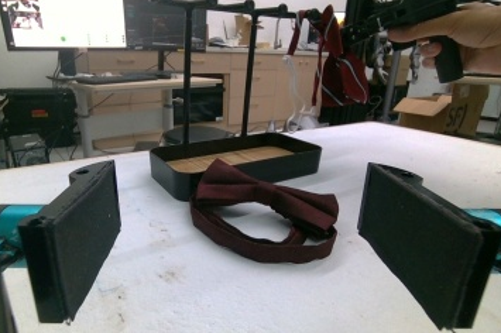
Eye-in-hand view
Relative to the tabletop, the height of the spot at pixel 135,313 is 0.0 cm.
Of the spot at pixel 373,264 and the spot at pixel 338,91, the spot at pixel 338,91 is higher.
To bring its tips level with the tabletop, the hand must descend 8.9 cm.
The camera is 13.3 cm above the tabletop.
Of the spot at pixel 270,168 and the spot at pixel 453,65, the spot at pixel 270,168 is lower.
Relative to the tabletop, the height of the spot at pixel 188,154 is 1.8 cm.
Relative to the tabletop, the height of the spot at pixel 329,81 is 10.8 cm.
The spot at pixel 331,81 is 10.8 cm above the tabletop.
